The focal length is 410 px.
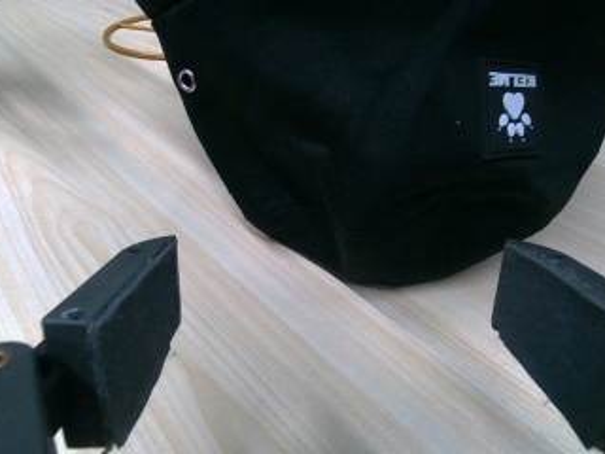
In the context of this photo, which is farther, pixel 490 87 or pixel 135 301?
pixel 490 87

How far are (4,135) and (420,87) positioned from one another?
0.272 metres

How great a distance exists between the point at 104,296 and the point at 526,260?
0.083m

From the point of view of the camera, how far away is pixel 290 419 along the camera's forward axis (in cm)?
13.5

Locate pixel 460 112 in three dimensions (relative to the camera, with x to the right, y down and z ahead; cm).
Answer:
(5.2, -3.8, 13.6)

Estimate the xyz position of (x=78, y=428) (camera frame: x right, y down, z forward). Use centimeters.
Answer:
(-3.6, 3.3, 6.5)

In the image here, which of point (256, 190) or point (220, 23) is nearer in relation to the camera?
point (220, 23)

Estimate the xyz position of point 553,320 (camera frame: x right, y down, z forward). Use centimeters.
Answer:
(4.9, 1.8, 8.0)

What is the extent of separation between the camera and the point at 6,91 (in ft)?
1.041

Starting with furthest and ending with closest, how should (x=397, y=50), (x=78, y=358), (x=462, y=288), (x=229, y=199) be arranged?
(x=229, y=199) > (x=462, y=288) > (x=397, y=50) > (x=78, y=358)

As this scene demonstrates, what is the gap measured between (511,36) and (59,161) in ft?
0.797

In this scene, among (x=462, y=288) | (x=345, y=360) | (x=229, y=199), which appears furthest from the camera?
(x=229, y=199)

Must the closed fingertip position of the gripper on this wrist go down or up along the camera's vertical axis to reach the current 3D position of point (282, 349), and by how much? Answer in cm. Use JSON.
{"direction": "down", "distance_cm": 3.9}

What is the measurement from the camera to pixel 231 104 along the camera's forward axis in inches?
6.18

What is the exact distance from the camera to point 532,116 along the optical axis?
15.0 centimetres

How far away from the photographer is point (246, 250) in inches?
7.61

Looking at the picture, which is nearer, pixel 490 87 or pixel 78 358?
pixel 78 358

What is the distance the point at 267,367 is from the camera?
149 mm

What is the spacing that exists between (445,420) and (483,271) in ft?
0.248

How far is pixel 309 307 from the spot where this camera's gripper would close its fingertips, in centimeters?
6.4

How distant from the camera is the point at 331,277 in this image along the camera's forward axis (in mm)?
183

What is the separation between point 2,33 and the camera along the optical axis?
1.403 feet

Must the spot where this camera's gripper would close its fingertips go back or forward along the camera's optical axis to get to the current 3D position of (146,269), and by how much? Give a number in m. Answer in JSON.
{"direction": "back", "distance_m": 0.034}

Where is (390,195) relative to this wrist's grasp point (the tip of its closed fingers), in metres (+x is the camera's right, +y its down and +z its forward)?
(0.023, -0.017, 0.030)

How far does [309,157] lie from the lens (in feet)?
0.486

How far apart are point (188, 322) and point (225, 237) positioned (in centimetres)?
5.0

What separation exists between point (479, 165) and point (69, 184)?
210mm
